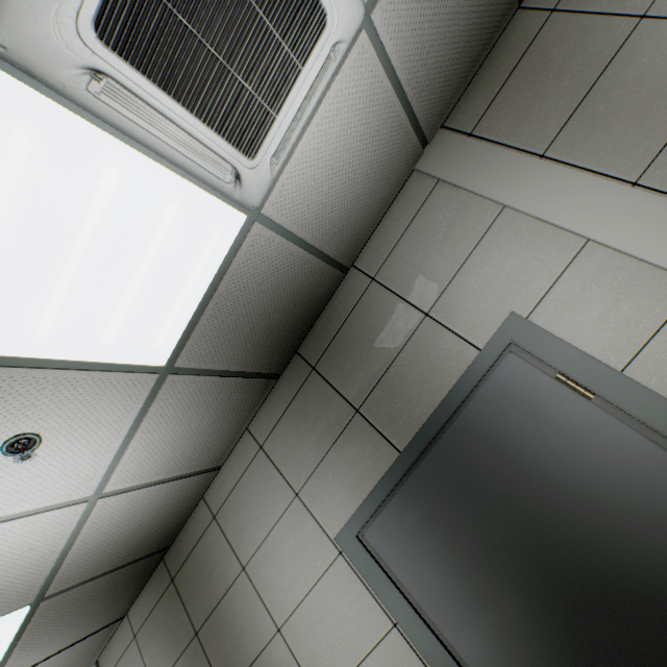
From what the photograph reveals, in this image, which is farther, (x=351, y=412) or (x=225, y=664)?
(x=225, y=664)

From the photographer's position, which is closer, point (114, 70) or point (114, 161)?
point (114, 70)

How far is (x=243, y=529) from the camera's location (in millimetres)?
2719

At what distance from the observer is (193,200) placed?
4.78 feet

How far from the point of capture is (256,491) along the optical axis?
106 inches

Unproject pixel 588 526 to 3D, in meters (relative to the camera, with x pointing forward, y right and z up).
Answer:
(1.60, 1.22, -0.93)

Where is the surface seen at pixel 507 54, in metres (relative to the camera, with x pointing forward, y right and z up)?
(2.15, 1.12, 1.80)

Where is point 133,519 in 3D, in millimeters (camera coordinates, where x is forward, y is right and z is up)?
(2494, -1493, -1391)

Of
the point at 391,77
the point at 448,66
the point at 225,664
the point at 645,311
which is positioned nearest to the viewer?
the point at 645,311

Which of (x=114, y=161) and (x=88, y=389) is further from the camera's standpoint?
(x=88, y=389)

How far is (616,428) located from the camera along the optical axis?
5.24 feet

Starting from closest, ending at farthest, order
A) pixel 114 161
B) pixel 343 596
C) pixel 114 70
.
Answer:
pixel 114 70, pixel 114 161, pixel 343 596

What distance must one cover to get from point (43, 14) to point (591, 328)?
2.39m

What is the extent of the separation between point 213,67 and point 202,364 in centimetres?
148

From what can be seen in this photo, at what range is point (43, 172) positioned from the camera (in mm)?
1086

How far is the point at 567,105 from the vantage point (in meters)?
1.92

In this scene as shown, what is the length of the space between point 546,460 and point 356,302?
1.48 meters

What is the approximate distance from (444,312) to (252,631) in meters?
2.76

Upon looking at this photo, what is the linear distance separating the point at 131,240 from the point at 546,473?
225 cm

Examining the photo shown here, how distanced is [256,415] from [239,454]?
1.27 ft

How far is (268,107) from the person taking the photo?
139 cm

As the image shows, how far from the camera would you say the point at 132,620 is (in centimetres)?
328

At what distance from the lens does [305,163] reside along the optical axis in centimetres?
173
